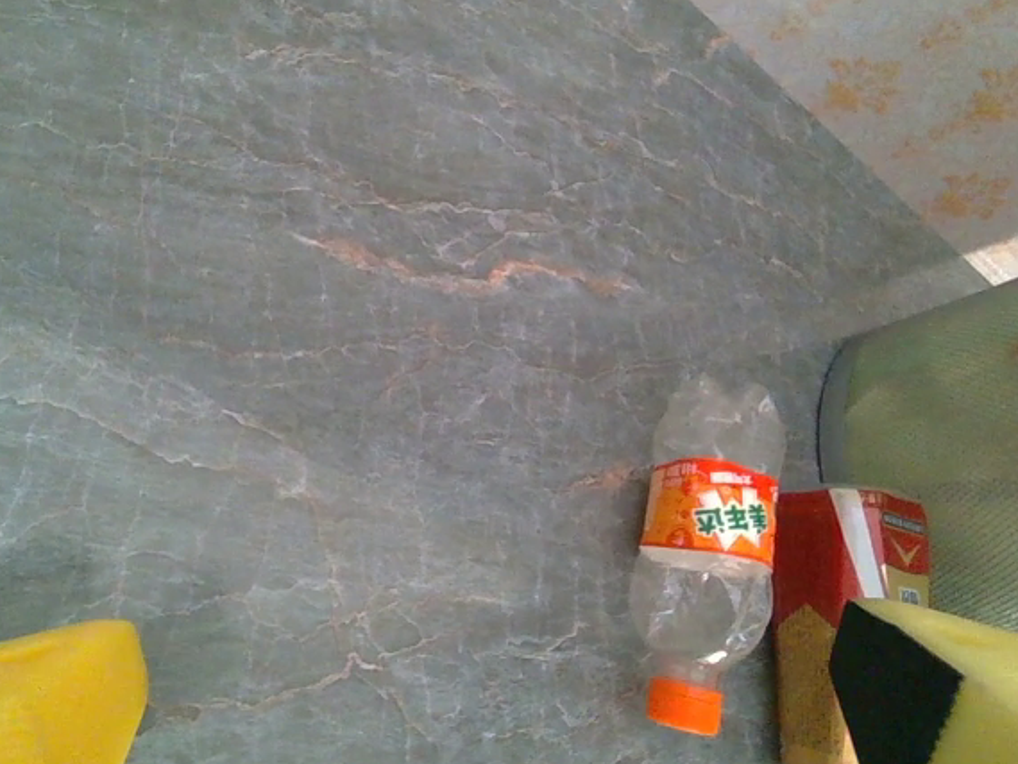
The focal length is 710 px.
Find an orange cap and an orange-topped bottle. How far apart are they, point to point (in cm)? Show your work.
Orange cap: pixel (689, 707), depth: about 29.1 cm
Orange-topped bottle: pixel (702, 580), depth: about 29.8 cm
Gap in the image plane: about 5.2 cm
Depth gap = 29.8 - 29.1 = 0.7 cm
Straight-line distance = sqrt(gap in the image plane^2 + depth gap^2) = sqrt(5.2^2 + 0.7^2) = 5.2 cm
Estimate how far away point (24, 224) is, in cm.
23.7
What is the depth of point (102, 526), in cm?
22.9
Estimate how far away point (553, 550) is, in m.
0.318
